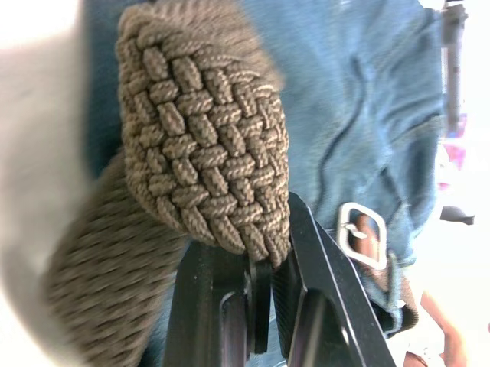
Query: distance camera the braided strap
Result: 5.8 cm
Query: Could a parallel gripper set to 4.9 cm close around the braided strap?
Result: Yes
